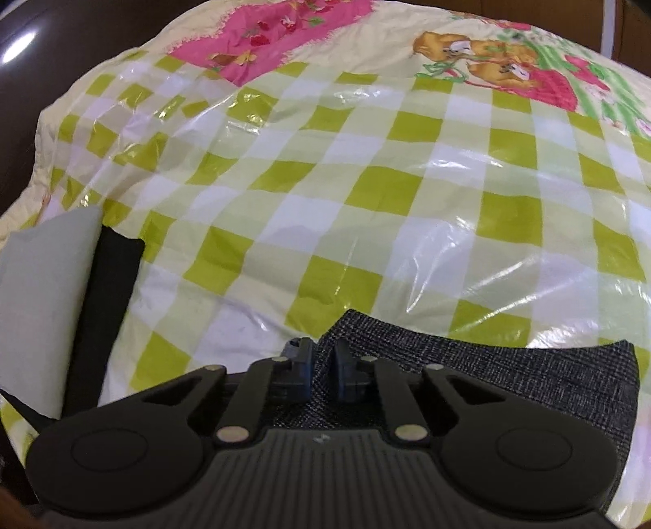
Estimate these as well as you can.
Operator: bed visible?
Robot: yes
